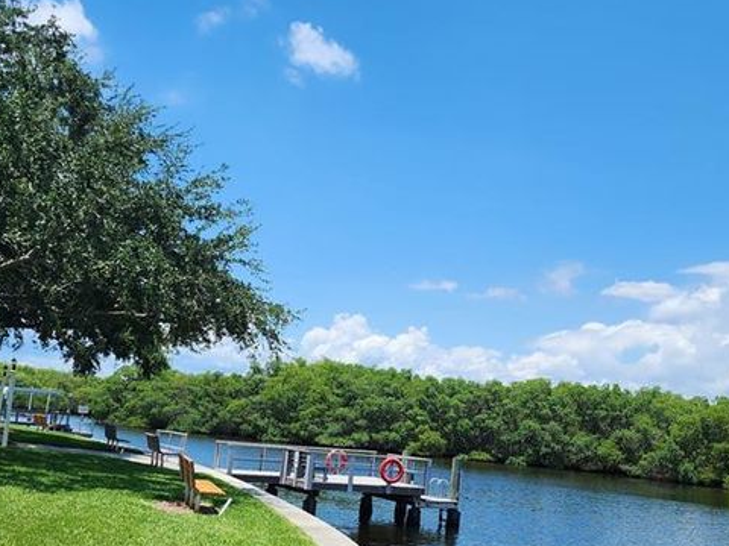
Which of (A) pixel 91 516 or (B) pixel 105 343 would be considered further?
(B) pixel 105 343

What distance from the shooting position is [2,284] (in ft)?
81.5

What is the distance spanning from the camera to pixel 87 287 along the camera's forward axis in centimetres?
2412

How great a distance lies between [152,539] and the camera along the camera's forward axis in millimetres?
13852

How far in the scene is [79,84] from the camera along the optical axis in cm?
2793

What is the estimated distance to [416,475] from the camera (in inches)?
1155

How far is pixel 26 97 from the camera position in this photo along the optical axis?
23.1 metres

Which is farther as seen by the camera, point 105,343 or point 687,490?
point 687,490

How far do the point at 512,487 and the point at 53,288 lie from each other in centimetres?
3595

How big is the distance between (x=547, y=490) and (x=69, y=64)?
119ft

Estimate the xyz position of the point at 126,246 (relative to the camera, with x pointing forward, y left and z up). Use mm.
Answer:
(22613, 5602, 589)

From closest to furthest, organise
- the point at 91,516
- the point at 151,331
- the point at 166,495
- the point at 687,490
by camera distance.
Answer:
the point at 91,516 → the point at 166,495 → the point at 151,331 → the point at 687,490

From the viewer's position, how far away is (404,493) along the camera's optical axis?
28521mm

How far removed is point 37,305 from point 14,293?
2.53 ft

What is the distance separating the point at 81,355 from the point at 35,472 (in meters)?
9.24

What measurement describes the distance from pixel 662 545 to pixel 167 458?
1633 centimetres

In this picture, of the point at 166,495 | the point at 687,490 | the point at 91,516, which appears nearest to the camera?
the point at 91,516

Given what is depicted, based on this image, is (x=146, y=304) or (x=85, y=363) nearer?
(x=146, y=304)

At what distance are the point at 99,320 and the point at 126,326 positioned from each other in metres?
0.88

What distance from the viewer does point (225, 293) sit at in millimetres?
25830

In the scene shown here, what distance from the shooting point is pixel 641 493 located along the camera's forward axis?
57397mm

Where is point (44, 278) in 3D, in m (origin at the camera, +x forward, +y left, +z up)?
(24.00, 8.00, -0.18)

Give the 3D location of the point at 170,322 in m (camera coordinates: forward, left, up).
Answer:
(25.84, 5.26, -1.38)
